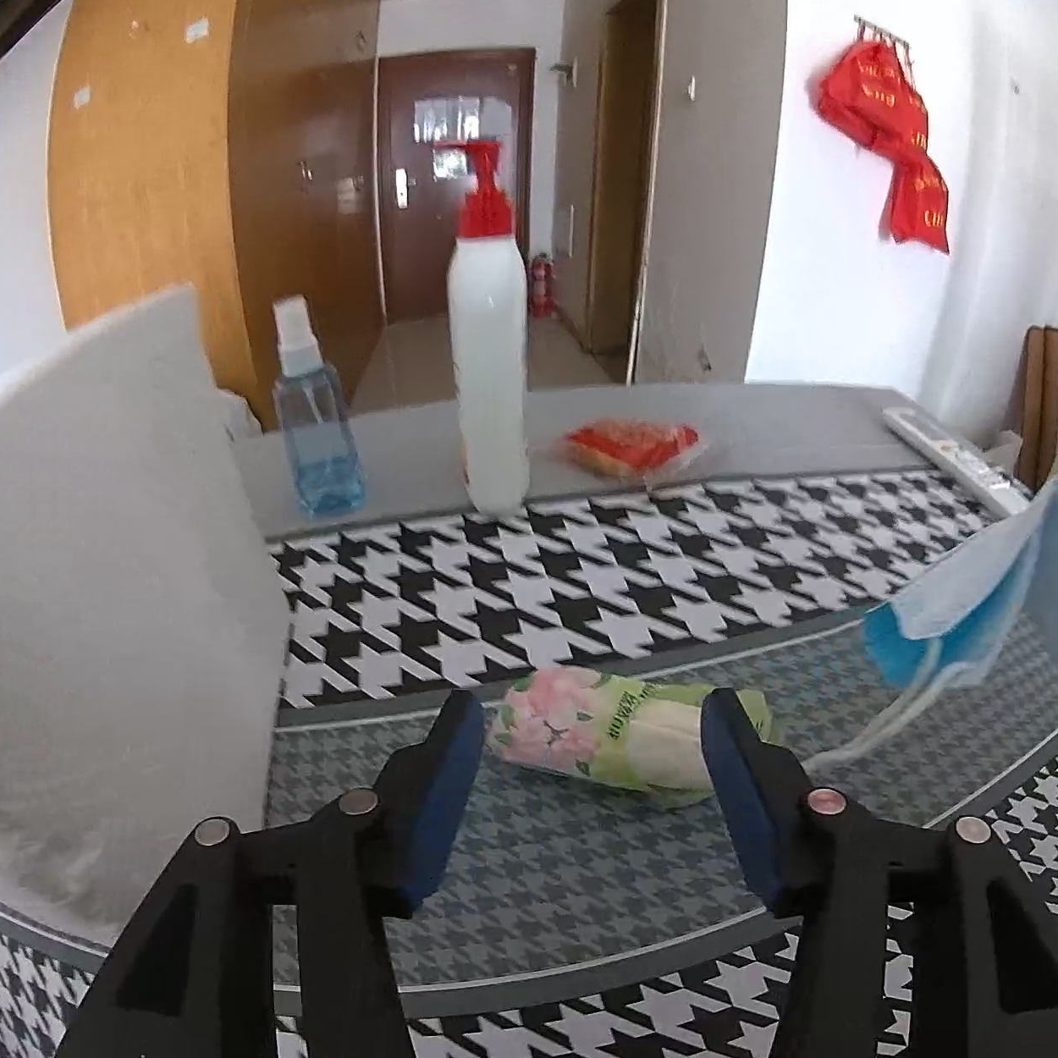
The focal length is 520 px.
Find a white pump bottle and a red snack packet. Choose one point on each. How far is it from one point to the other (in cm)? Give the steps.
White pump bottle: at (490, 358), depth ~ 22.7 cm
Red snack packet: at (634, 448), depth ~ 30.5 cm
Difference in the image plane ~ 7.8 cm
Depth difference = 30.5 - 22.7 = 7.8 cm
Straight-line distance = sqrt(difference in the image plane**2 + depth difference**2) = sqrt(7.8**2 + 7.8**2) = 11.0 cm
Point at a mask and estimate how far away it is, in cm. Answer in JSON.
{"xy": [1010, 603], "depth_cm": 9.7}
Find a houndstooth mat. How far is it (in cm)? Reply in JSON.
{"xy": [586, 587], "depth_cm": 24.4}
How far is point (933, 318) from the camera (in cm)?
125.6
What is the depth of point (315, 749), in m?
0.17
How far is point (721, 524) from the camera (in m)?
0.29
